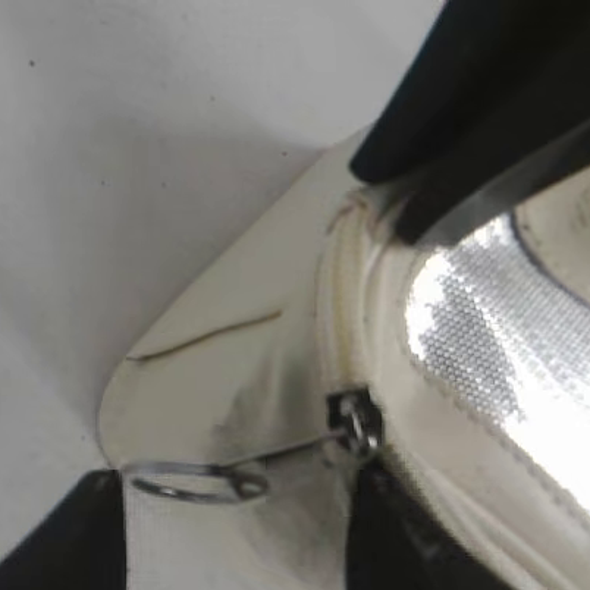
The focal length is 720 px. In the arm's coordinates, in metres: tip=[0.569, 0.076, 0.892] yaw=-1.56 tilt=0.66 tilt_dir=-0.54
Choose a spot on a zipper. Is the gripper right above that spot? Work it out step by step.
Zipper: at (344, 325)
Spot straight below the gripper: (82, 500)
Error right in the picture ≈ 0.013 m
Error up in the picture ≈ 0.035 m
Picture right, in the arm's axes = (cos(yaw), sin(yaw)) = (cos(-1.56), sin(-1.56)) = (0.011, -1.000)
Picture up, in the arm's axes = (-sin(yaw), cos(yaw)) = (1.000, 0.011)
Move = error right × picture right + error up × picture up = 0.013 × (0.011, -1.000) + 0.035 × (1.000, 0.011) = (0.035, -0.013) m
Target = tip + move = (0.569, 0.076) + (0.035, -0.013) = (0.604, 0.063) m
Distance to move = √(0.035² + (-0.013)²) = 0.037 m
Lined up (within 0.02 m)? 0.037 ≥ 0.02, so no
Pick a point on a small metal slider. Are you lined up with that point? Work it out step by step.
Small metal slider: at (354, 426)
Spot straight below the gripper: (82, 500)
Error right in the picture ≈ 0.014 m
Error up in the picture ≈ 0.019 m
Picture right, in the arm's axes = (cos(yaw), sin(yaw)) = (cos(-1.56), sin(-1.56)) = (0.011, -1.000)
Picture up, in the arm's axes = (-sin(yaw), cos(yaw)) = (1.000, 0.011)
Move = error right × picture right + error up × picture up = 0.014 × (0.011, -1.000) + 0.019 × (1.000, 0.011) = (0.019, -0.014) m
Target = tip + move = (0.569, 0.076) + (0.019, -0.014) = (0.588, 0.062) m
Distance to move = √(0.019² + (-0.014)²) = 0.024 m
Lined up (within 0.02 m)? 0.024 ≥ 0.02, so no
